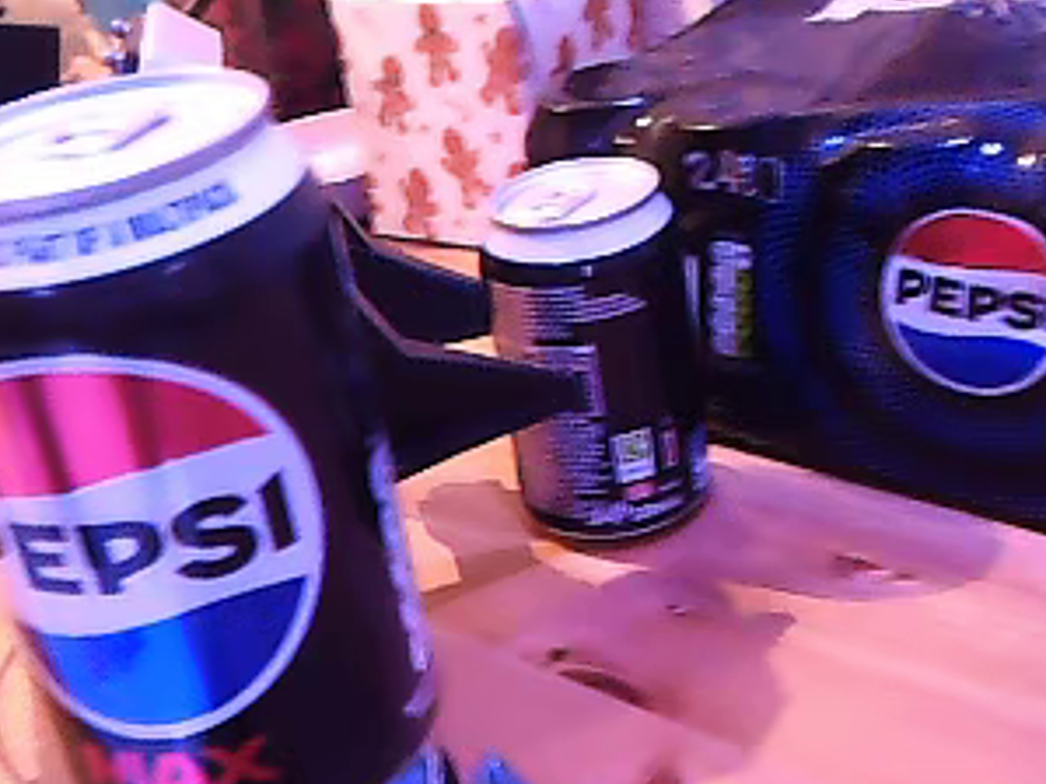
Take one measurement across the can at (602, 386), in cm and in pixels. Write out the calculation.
Actual size ≈ 12.2 cm
Endpoints: (567, 161), (627, 538)
Size in pixels = √((627 - 567)² + (538 - 161)²) = 382 px
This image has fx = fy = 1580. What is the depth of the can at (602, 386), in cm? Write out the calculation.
Depth = focal length · actual size / size in pixels = 1580 · 12.2 / 382 = 50.5 cm
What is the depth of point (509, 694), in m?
0.465
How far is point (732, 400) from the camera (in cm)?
55.1
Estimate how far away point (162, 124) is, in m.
0.219
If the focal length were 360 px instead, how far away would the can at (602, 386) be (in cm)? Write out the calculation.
Depth = focal length · actual size / size in pixels = 360 · 12.2 / 382 = 11.5 cm
